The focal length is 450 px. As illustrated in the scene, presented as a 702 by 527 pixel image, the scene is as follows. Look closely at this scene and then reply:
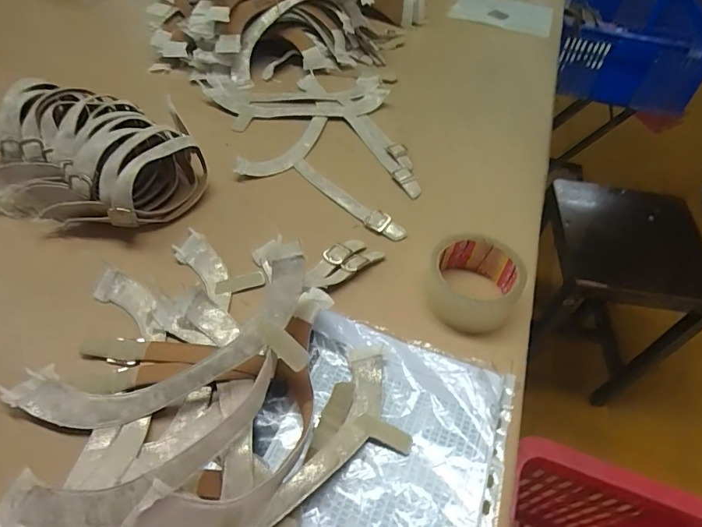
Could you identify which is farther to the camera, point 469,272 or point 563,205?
point 563,205

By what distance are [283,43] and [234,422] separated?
1.984ft

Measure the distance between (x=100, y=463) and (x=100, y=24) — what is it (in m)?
0.718

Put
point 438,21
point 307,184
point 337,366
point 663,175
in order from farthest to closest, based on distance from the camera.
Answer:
point 663,175
point 438,21
point 307,184
point 337,366

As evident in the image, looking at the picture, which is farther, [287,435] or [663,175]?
[663,175]

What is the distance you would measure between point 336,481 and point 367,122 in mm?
486

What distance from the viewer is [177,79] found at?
0.687 meters

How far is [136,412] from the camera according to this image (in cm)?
35.8

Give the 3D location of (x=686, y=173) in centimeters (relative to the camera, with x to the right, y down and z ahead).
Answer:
(150.8, -40.4, 196.1)

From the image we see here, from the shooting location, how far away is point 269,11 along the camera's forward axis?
67.2 cm

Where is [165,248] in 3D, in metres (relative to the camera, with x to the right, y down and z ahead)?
(-0.198, -0.016, 0.484)

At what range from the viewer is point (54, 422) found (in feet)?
1.160

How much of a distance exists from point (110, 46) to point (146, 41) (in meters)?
0.064

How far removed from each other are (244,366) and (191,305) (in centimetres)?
8.2

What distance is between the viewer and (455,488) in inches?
13.38

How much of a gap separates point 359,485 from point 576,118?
1.613 meters

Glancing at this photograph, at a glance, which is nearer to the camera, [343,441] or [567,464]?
[343,441]

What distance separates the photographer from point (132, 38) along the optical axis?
0.718 m

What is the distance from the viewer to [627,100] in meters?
1.183

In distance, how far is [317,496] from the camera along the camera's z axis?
1.106ft

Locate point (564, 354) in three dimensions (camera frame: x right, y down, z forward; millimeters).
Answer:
(592, 252, 1220)

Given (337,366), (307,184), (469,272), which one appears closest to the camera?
(337,366)

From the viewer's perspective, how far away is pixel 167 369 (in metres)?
0.385
